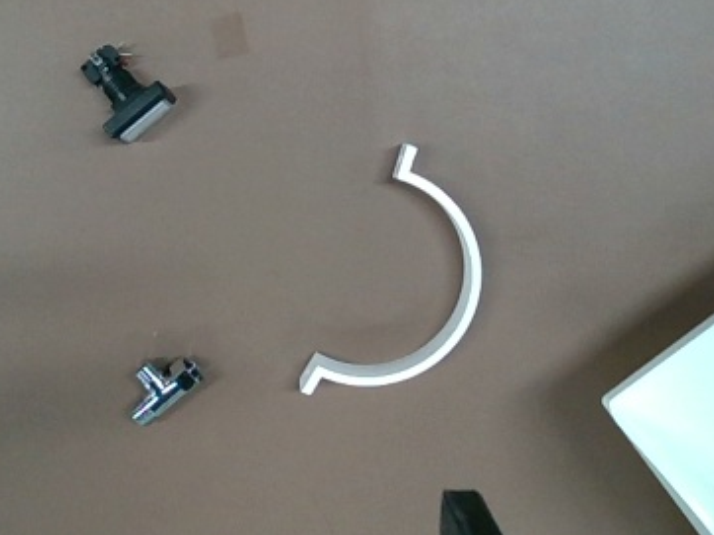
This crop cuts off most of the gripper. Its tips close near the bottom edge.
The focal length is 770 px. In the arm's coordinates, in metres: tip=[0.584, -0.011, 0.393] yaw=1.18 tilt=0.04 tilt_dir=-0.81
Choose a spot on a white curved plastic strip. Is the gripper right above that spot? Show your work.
White curved plastic strip: at (322, 370)
Spot straight below the gripper: (264, 237)
Error right in the picture: about 0.041 m
Error up in the picture: about -0.097 m
Picture right, in the arm's axes = (cos(yaw), sin(yaw)) = (cos(1.18), sin(1.18)) = (0.381, 0.925)
Picture up, in the arm's axes = (-sin(yaw), cos(yaw)) = (-0.925, 0.381)
Move = error right * picture right + error up * picture up = 0.041 * (0.381, 0.925) + (-0.097) * (-0.925, 0.381) = (0.105, 0.001) m
Target = tip + move = (0.584, -0.011) + (0.105, 0.001) = (0.689, -0.010) m
Distance to move = sqrt(0.105^2 + 0.001^2) = 0.105 m
Lined up (within 0.02 m)? 0.105 >= 0.02, so no
